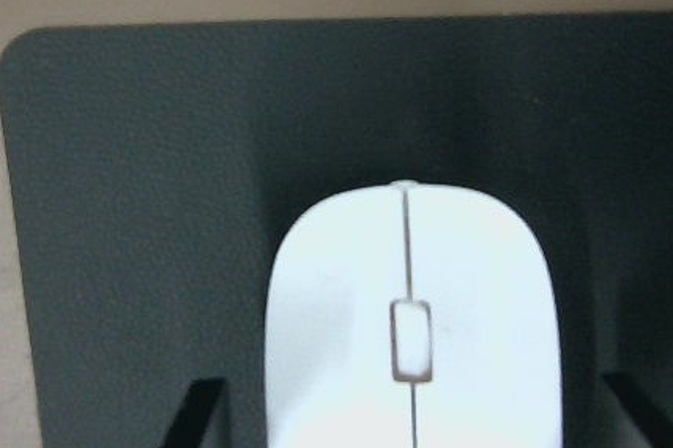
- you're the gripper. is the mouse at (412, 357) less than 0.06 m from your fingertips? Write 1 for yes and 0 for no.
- 1
